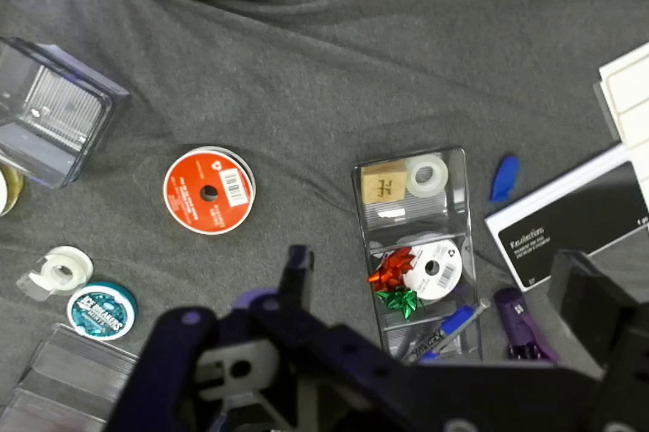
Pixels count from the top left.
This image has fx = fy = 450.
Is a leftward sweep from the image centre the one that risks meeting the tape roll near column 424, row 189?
No.
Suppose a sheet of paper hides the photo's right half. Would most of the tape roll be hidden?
Yes.
